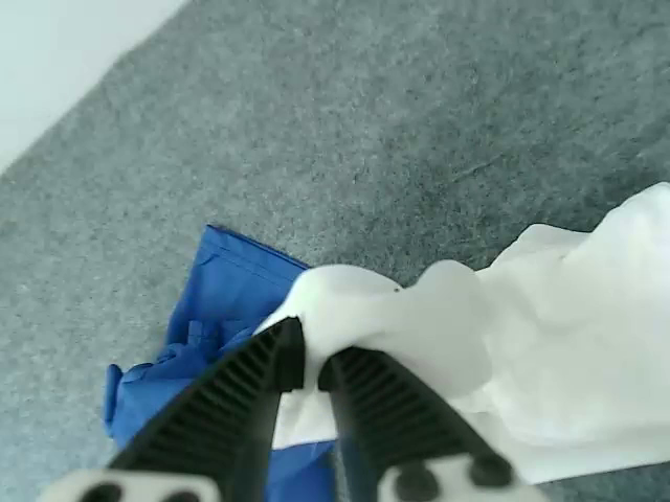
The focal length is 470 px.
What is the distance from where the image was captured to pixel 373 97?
32.3 cm

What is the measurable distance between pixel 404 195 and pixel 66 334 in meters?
0.29

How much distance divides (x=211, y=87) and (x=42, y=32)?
0.14 meters

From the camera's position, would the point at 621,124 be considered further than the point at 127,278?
No

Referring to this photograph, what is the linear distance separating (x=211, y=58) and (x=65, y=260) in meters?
0.21

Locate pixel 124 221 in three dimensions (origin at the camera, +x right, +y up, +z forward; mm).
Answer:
(-169, 25, 383)

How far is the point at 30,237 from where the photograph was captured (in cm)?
41.8

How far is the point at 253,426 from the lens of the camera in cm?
9.2

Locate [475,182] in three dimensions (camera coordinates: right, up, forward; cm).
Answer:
(8.7, 4.3, 29.0)

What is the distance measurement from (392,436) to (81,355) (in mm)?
363

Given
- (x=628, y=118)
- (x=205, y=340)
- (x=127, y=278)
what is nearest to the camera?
(x=628, y=118)

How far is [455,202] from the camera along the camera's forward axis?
29.3 centimetres

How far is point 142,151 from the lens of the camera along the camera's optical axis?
0.39m

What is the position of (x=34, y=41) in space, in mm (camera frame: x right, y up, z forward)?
(-240, 169, 378)

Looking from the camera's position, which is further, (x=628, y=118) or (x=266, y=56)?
(x=266, y=56)

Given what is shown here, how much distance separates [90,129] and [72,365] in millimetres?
200

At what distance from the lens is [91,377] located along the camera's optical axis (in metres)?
0.37

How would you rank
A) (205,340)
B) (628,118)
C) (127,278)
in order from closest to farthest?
(628,118)
(205,340)
(127,278)

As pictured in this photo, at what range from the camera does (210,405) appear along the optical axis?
94 millimetres

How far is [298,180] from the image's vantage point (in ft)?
1.09

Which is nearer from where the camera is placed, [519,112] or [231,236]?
[519,112]

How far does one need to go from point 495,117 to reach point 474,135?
16 mm

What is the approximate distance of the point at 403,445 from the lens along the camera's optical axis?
3.32 inches
